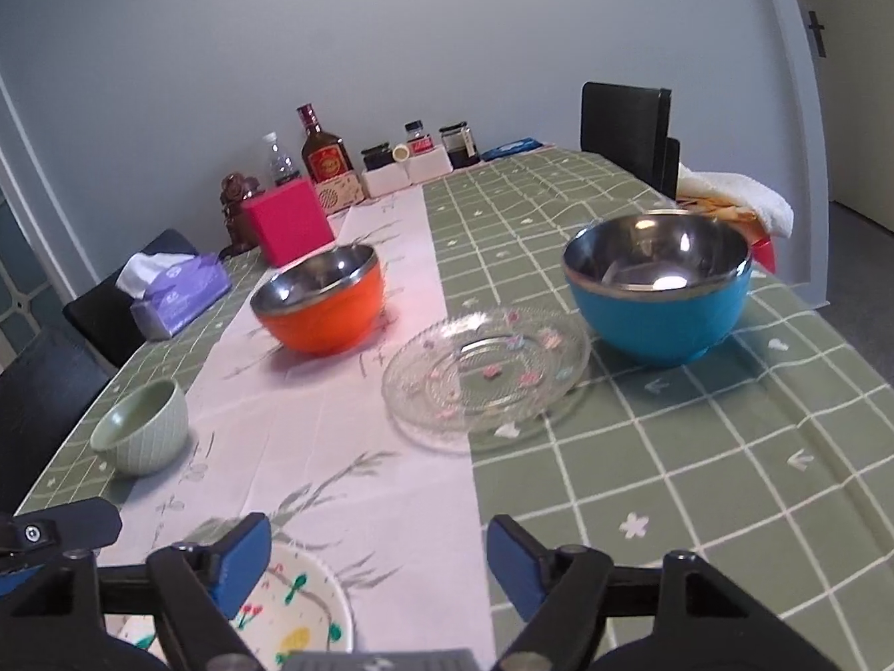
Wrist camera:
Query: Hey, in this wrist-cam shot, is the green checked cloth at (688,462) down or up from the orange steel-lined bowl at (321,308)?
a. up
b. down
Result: b
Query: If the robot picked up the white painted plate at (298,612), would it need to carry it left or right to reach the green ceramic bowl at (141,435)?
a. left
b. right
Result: a
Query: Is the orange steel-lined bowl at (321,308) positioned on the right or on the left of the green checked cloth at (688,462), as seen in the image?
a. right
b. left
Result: b
